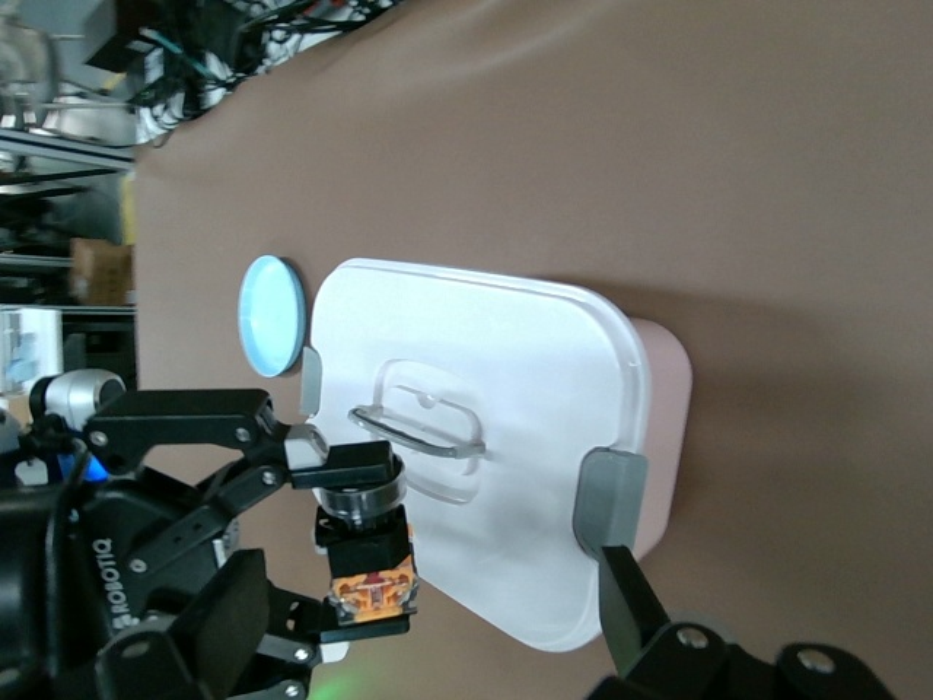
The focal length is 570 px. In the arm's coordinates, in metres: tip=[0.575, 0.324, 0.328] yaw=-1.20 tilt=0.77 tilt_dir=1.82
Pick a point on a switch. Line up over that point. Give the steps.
Switch: at (369, 562)
Going straight down, the gripper lands at: (769, 421)
Error right in the picture ~ -0.053 m
Error up in the picture ~ -0.021 m
Picture right, in the arm's axes = (cos(yaw), sin(yaw)) = (cos(-1.20), sin(-1.20)) = (0.362, -0.932)
Picture up, in the arm's axes = (-sin(yaw), cos(yaw)) = (0.932, 0.362)
Move = error right * picture right + error up * picture up = -0.053 * (0.362, -0.932) + (-0.021) * (0.932, 0.362) = (-0.039, 0.042) m
Goal = tip + move = (0.575, 0.324) + (-0.039, 0.042) = (0.536, 0.366) m
Distance to move = sqrt((-0.039)**2 + 0.042**2) = 0.057 m
Already lined up (within 0.02 m)? 0.057 >= 0.02, so no
